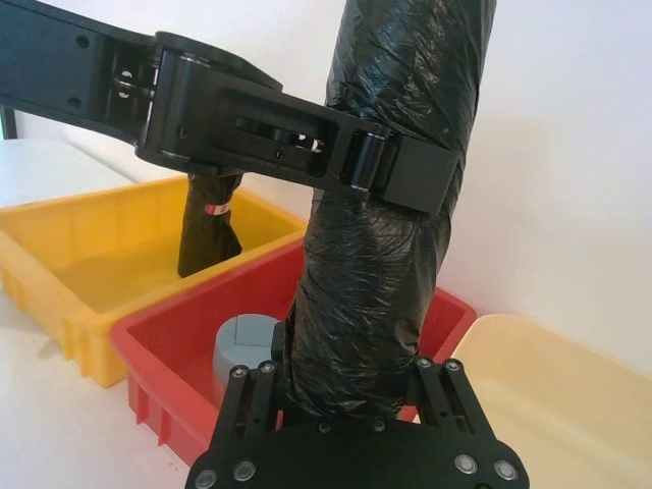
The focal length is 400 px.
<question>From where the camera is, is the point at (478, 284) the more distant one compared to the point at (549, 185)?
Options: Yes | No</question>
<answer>Yes</answer>
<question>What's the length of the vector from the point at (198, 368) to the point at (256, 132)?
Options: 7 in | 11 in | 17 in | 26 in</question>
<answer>11 in</answer>
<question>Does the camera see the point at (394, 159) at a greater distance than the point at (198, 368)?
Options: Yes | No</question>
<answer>No</answer>
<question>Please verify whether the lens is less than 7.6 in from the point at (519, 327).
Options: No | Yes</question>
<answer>No</answer>
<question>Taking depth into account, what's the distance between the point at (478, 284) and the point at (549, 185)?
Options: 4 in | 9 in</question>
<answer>4 in</answer>
